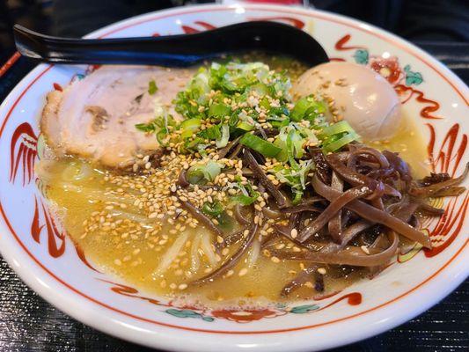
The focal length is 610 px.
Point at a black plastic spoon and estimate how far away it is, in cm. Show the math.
Position in the image: (172, 45)
Edges: (19, 50), (315, 42)
Size in the image = sqrt((315 - 19)^2 + (50 - 42)^2) = 296 px
Actual size: about 15.7 cm
Distance = focal length * actual size / size in the image = 610 * 15.7 / 296 = 32.4 cm
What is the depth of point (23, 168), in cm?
25.0
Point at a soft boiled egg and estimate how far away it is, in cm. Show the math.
Position in the image: (355, 97)
Edges: (307, 70), (399, 122)
Size in the image = sqrt((399 - 307)^2 + (122 - 70)^2) = 106 px
Actual size: about 5.1 cm
Distance = focal length * actual size / size in the image = 610 * 5.1 / 106 = 29.3 cm
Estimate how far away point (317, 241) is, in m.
0.239
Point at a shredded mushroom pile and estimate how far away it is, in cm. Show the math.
Position in the image: (335, 209)
Edges: (201, 223), (462, 191)
Size in the image = sqrt((462 - 201)^2 + (223 - 191)^2) = 263 px
Actual size: about 10.4 cm
Distance = focal length * actual size / size in the image = 610 * 10.4 / 263 = 24.1 cm
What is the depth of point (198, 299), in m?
0.225
